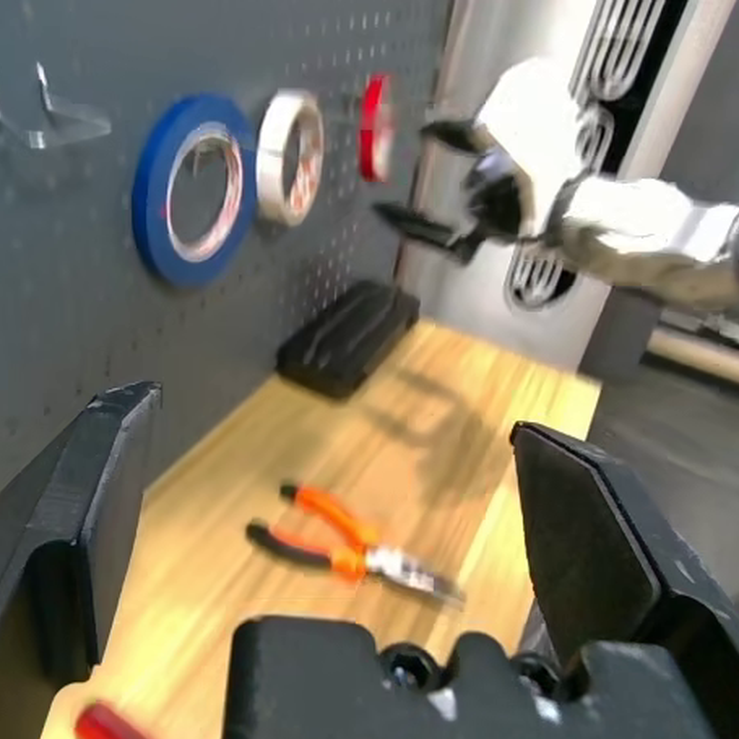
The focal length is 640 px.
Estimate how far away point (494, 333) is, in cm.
111.0
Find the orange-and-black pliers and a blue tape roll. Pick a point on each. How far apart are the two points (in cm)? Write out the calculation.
Orange-and-black pliers: at (363, 559), depth ~ 45.2 cm
Blue tape roll: at (215, 112), depth ~ 39.3 cm
Offset in the image plane ~ 30.6 cm
Depth offset = 45.2 - 39.3 = 5.9 cm
Straight-line distance = sqrt(offset in the image plane**2 + depth offset**2) = sqrt(30.6**2 + 5.9**2) = 31.2 cm
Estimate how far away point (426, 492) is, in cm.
50.7
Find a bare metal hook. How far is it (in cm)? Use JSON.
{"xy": [78, 122], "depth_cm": 32.1}
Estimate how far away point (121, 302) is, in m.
0.386
